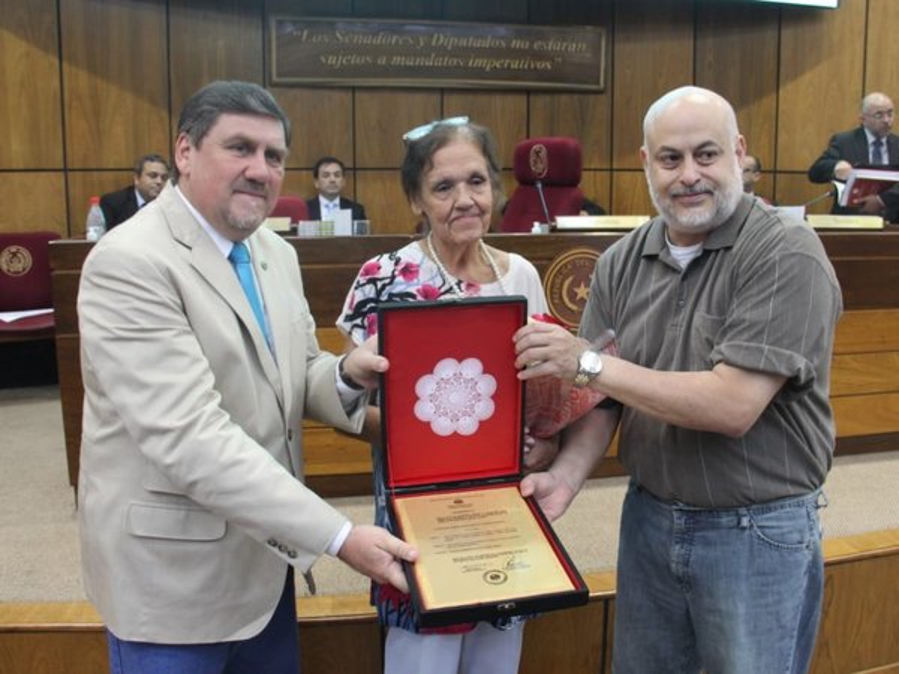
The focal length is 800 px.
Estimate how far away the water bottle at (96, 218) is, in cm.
438.7
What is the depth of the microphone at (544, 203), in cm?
402.0
